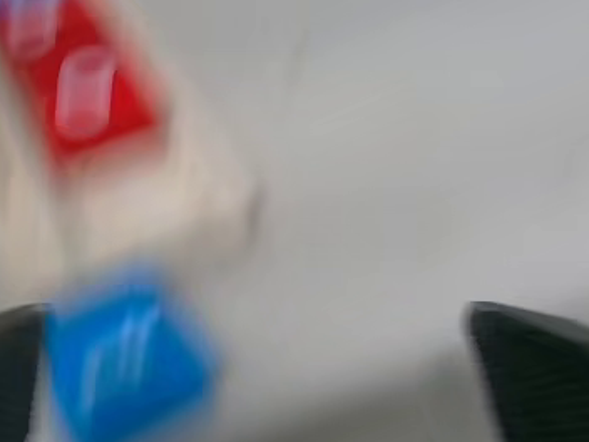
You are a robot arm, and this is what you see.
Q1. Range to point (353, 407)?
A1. 12.5cm

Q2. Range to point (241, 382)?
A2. 12.9cm

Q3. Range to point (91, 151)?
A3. 15.7cm

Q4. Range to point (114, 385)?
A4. 11.7cm

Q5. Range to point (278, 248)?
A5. 14.9cm

